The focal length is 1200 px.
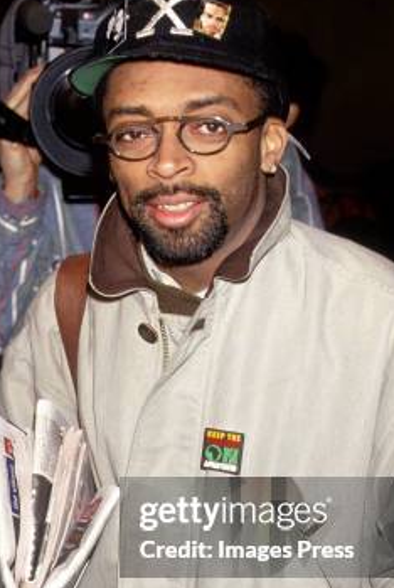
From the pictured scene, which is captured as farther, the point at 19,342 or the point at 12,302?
the point at 12,302

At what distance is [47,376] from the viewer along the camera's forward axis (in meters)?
2.24

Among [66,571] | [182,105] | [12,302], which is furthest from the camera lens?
[12,302]

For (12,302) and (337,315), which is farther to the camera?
(12,302)

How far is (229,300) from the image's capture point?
2.04 m

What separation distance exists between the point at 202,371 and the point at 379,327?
299 millimetres

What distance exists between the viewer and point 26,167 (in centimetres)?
307

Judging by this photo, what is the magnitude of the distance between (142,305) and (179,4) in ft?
1.74

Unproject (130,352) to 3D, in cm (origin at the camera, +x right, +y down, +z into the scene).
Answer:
(-12, 10, 208)

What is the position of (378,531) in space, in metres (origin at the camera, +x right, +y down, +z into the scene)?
(0.30, 0.40, 2.00)

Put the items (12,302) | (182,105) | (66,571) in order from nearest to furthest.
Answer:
(66,571), (182,105), (12,302)

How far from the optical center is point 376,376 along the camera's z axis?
1959 millimetres

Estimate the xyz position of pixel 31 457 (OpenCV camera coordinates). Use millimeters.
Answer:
(-273, 269, 1975)

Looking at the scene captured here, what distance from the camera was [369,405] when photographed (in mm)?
1957

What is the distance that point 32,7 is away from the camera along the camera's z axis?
10.2 ft

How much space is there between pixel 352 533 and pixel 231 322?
1.33 feet

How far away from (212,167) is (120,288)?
265 millimetres

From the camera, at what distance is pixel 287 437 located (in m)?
1.96

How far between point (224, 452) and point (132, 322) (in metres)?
0.30

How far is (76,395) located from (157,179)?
1.40ft

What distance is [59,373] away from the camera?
7.35 feet

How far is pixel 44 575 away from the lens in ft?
6.02

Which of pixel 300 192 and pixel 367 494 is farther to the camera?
pixel 300 192
